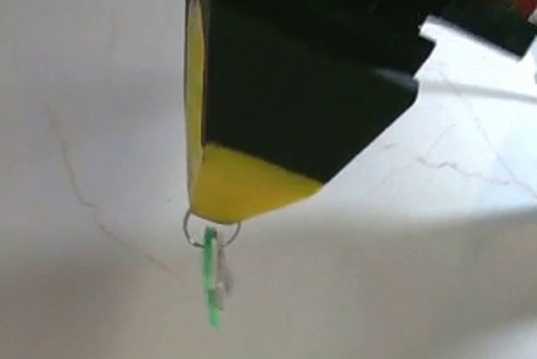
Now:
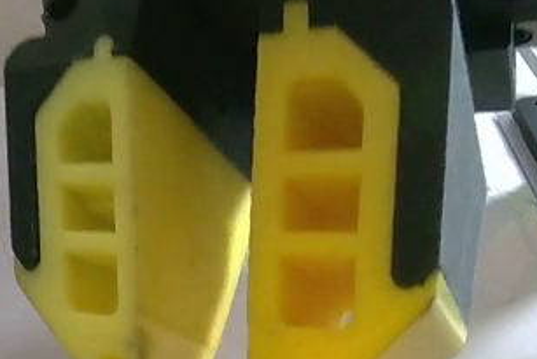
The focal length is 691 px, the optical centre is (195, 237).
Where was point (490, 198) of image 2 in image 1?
[533, 204]
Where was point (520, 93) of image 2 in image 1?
out of view
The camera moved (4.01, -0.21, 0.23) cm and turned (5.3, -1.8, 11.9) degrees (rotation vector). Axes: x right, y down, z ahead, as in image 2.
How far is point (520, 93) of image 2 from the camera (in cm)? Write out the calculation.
In image 1: out of view, so can't triangulate
Depth by eye ≈ 47.2 cm
